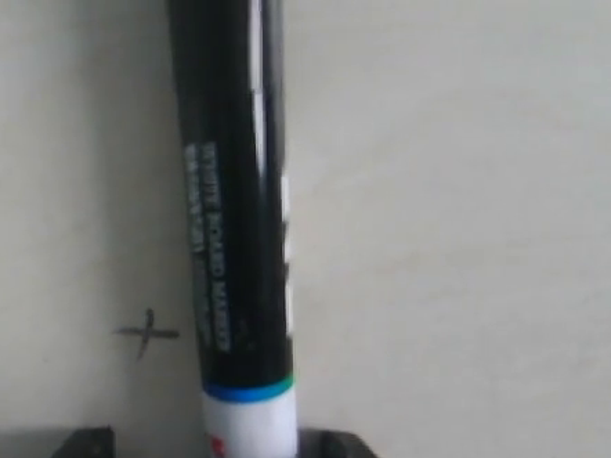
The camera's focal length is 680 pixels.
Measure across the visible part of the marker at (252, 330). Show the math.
True span ≈ 1.4 cm
Edge pixels: (198, 335), (290, 327)
Apparent span = √((290 − 198)² + (335 − 327)²) = 92 px
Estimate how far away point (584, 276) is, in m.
0.110
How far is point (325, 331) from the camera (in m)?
0.114
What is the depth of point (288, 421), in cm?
10.4
